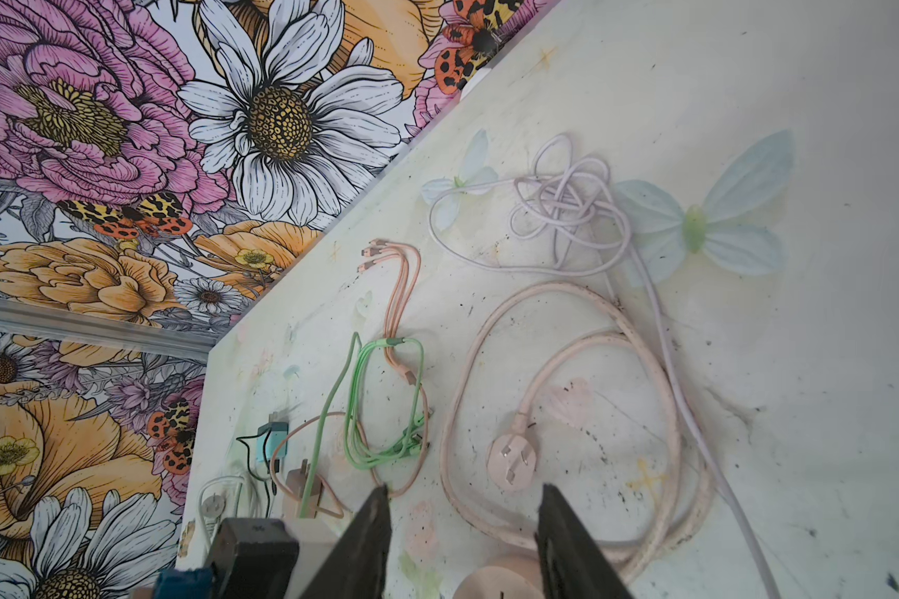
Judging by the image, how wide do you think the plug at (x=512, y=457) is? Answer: 33 millimetres
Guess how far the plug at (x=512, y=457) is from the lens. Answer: 247 millimetres
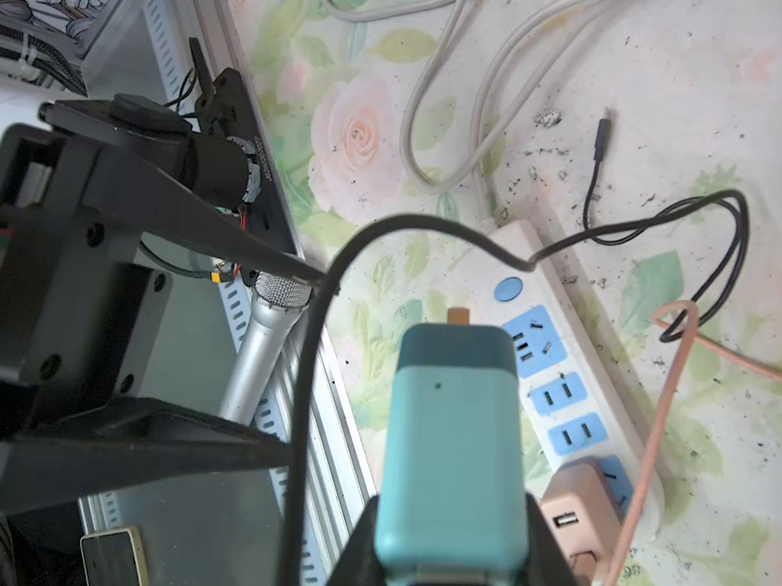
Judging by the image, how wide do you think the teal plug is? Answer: 25 millimetres
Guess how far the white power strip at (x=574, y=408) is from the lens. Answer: 254 millimetres
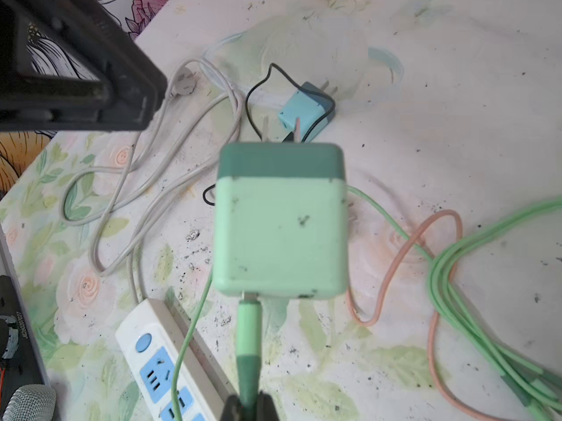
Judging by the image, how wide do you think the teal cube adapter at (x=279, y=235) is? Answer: 38 millimetres
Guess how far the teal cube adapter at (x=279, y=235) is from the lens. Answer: 85 millimetres
